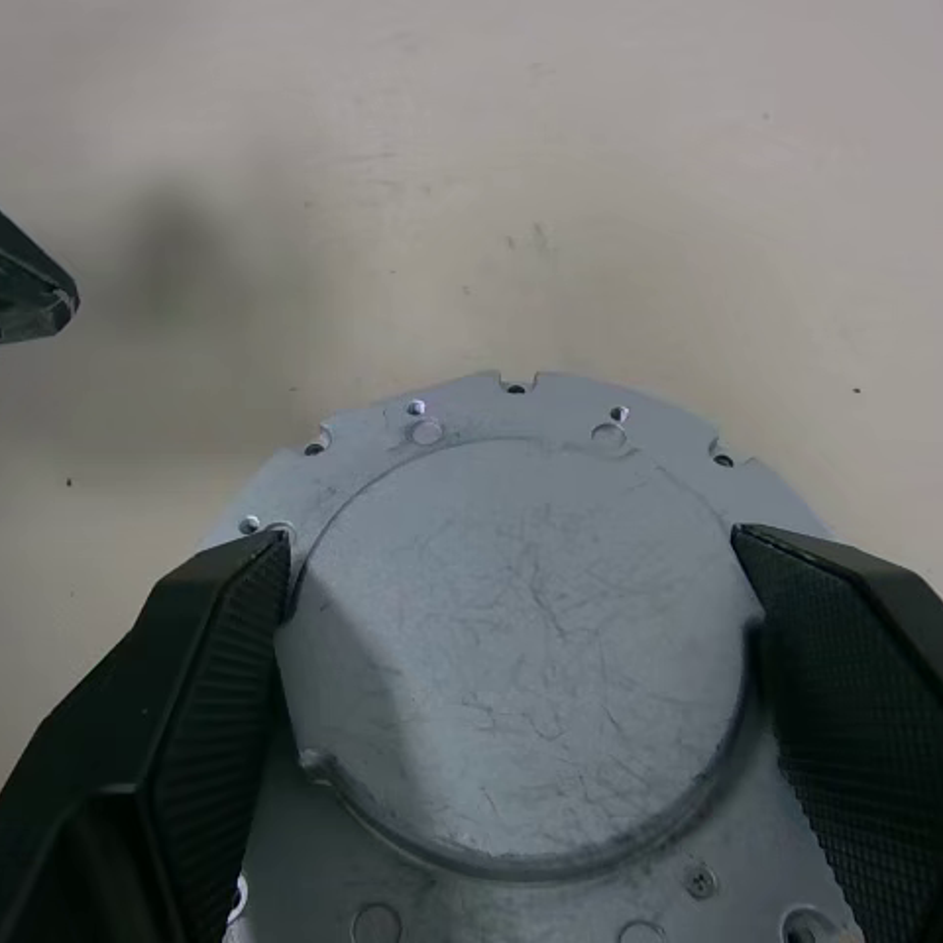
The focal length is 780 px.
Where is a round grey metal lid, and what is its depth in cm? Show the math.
Location: (511, 649)
Edge pixels: (239, 501), (735, 711)
Apparent size = √((735 - 239)² + (711 - 501)²) = 539 px
Physical size ≈ 6.7 cm
Distance from the camera = focal length · physical size / apparent size = 780 · 6.7 / 539 = 9.7 cm
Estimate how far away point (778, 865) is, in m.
0.078
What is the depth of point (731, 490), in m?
0.104
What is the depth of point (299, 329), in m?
0.170
